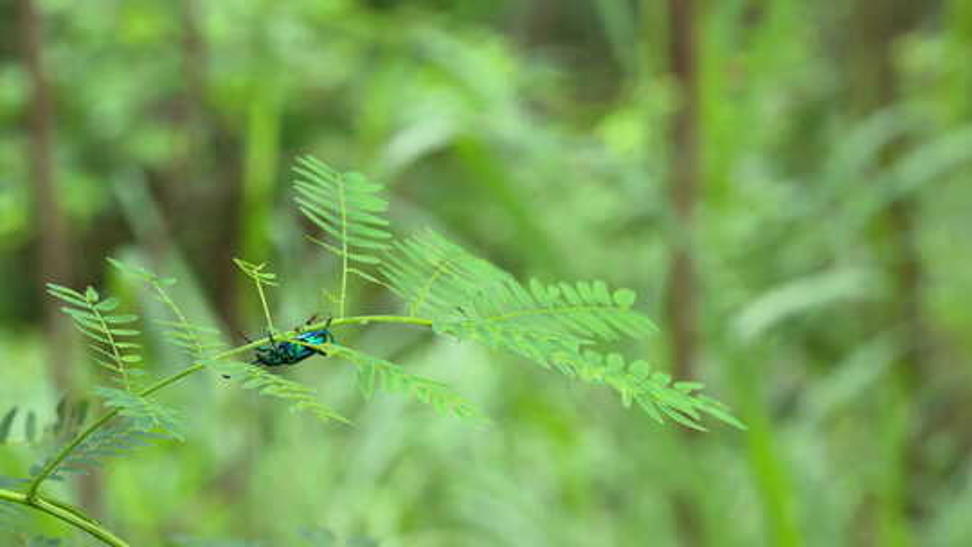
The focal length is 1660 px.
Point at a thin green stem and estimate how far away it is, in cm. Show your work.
Pixel: (342, 249)
Edges: (342, 177), (342, 315)
Size in the image = 315 − 177 = 138 px
Actual size ≈ 2.8 cm
Distance = focal length × actual size ÷ size in the image = 1660 × 2.8 ÷ 138 = 33.7 cm
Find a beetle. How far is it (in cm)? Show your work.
Pixel: (292, 348)
Edges: (224, 375), (330, 331)
Size in the image = √((330 − 224)² + (375 − 331)²) = 115 px
Actual size ≈ 2.3 cm
Distance = focal length × actual size ÷ size in the image = 1660 × 2.3 ÷ 115 = 33.2 cm
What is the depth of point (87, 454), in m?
0.34
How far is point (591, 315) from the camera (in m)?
0.34
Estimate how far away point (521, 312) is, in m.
0.33
